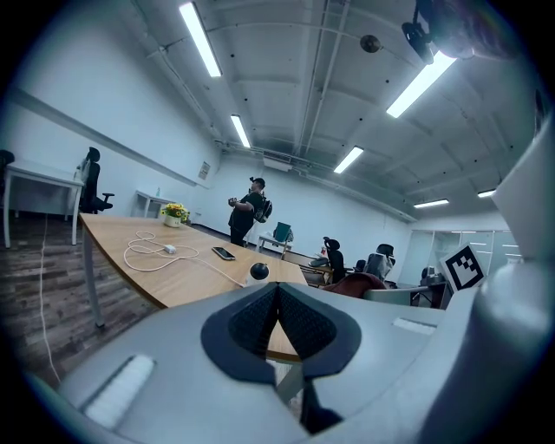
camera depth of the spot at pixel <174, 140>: 2320 mm
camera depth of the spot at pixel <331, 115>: 2343 mm
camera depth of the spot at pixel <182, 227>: 919 mm
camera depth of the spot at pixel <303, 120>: 2484 mm
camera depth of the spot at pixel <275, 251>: 4188 mm
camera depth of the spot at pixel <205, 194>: 4413 mm
